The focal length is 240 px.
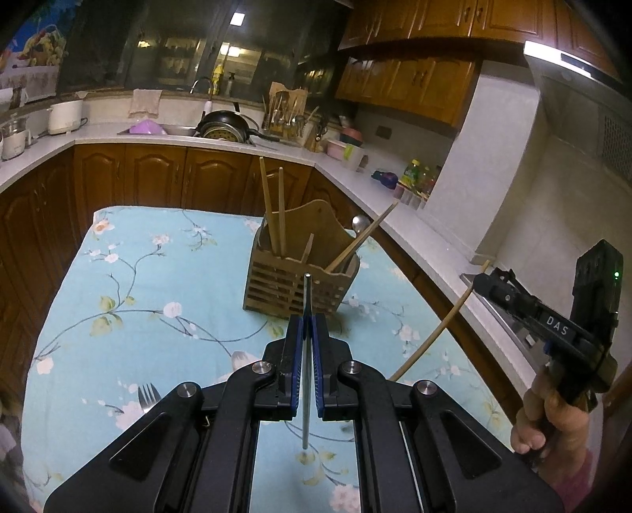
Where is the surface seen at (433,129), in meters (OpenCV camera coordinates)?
(0.731, -0.739, 1.102)

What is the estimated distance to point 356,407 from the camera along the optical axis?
0.067 meters

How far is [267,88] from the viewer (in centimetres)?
151.1

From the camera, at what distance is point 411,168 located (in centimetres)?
125.5

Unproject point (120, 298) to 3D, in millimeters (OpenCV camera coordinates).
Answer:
(-285, 61, 296)

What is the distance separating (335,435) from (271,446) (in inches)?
3.24

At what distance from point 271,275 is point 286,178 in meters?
1.110

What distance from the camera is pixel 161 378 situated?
0.767ft

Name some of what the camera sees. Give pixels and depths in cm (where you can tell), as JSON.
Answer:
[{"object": "thin metal rod", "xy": [306, 355]}, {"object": "spoon", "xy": [359, 223], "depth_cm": 36.9}]

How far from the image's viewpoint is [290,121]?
144.9cm

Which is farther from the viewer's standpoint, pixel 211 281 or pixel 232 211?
pixel 232 211

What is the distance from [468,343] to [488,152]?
72.4cm

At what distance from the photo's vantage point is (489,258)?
0.837 m

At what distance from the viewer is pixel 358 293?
1.658 ft

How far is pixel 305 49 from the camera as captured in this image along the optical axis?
54.91 inches

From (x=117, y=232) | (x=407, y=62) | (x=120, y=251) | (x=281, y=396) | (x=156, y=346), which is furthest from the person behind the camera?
(x=407, y=62)

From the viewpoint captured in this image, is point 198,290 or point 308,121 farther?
point 308,121

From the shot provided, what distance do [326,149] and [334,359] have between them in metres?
1.859
